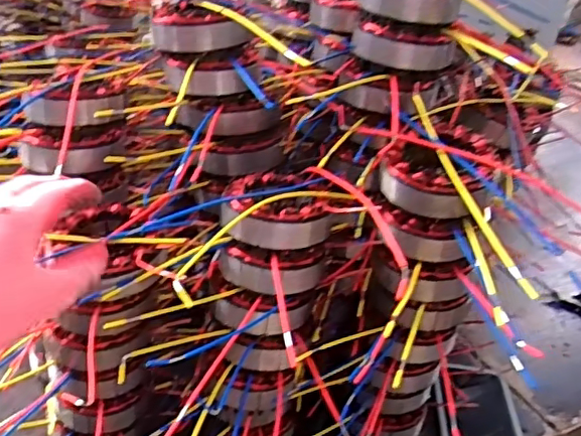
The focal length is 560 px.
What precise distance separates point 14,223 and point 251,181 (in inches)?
7.99

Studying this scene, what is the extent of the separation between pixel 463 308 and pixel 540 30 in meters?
1.11

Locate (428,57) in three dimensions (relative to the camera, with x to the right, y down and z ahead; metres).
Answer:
(0.119, -0.139, 0.485)

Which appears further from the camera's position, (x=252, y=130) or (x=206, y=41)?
(x=252, y=130)

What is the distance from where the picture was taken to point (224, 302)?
451mm

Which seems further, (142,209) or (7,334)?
(142,209)

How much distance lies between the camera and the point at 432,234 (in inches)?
17.12

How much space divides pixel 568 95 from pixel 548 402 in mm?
1238

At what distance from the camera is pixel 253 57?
493mm

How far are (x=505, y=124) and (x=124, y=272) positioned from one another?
37.2 cm

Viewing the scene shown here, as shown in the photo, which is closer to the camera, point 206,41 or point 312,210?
point 312,210

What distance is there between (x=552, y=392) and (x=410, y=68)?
40.3cm

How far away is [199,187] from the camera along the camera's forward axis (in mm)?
533

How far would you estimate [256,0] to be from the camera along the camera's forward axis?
35.95 inches

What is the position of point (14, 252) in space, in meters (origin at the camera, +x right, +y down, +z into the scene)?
(-0.141, 0.017, 0.287)

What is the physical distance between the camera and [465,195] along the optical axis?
1.313 feet

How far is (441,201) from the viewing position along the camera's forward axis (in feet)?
1.40

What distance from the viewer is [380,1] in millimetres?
464

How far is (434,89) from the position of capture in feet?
1.64

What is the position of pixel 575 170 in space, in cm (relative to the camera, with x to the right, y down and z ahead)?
(61.9, -10.5, 123.6)

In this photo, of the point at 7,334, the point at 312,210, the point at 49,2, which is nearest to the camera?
the point at 7,334

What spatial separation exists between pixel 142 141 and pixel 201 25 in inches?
6.38

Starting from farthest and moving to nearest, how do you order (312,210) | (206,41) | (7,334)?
(206,41)
(312,210)
(7,334)
